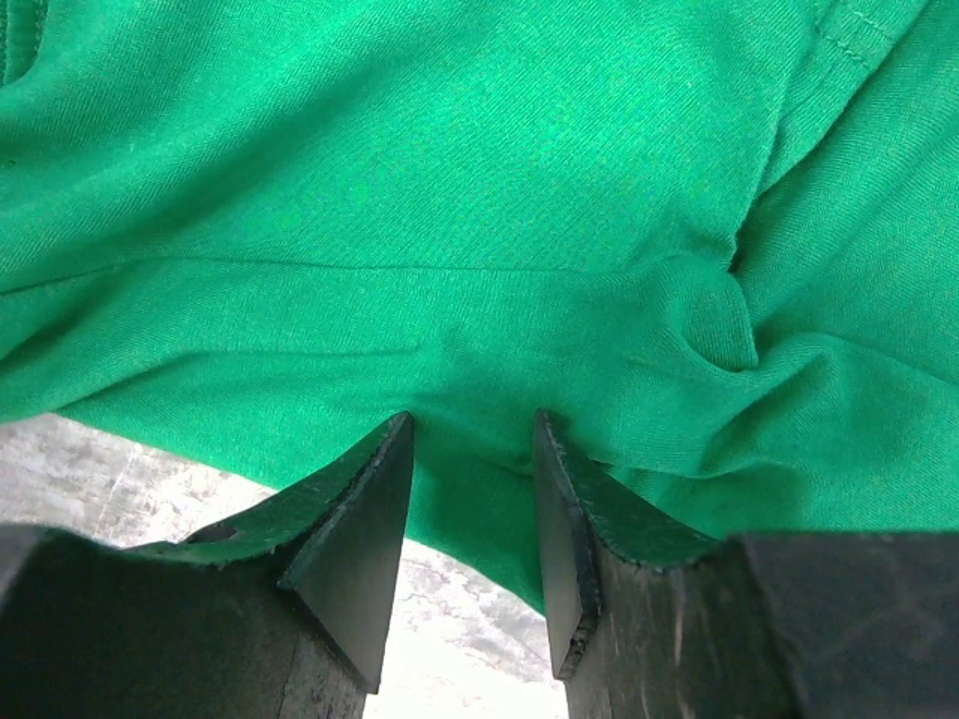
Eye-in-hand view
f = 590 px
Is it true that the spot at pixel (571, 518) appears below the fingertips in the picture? Yes.
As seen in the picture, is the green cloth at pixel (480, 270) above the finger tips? Yes.
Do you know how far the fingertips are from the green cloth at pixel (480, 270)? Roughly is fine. Roughly 4 cm.
